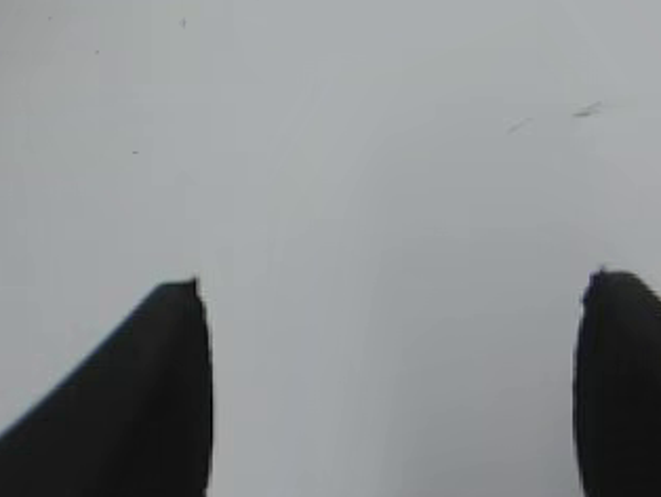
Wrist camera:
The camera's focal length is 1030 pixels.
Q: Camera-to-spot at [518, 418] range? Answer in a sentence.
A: From the lens, the spot at [518, 418] is about 12.5 inches away.
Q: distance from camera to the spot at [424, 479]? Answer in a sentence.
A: The distance from the camera to the spot at [424, 479] is 12.3 inches.
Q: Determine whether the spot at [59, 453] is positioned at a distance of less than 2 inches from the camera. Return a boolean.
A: false
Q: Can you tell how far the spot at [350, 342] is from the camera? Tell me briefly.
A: The spot at [350, 342] sits 13.2 inches from the camera.
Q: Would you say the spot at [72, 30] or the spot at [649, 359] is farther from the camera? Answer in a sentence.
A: Of the spot at [72, 30] and the spot at [649, 359], the one with the larger depth is the spot at [72, 30].
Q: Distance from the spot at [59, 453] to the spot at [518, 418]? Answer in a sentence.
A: The estimated distance from the spot at [59, 453] to the spot at [518, 418] is 9.7 inches.
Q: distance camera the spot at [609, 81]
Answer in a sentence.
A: Measured from the camera, the spot at [609, 81] is 14.4 inches away.
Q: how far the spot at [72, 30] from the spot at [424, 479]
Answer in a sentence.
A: distance from the spot at [72, 30] to the spot at [424, 479] is roughly 8.7 inches
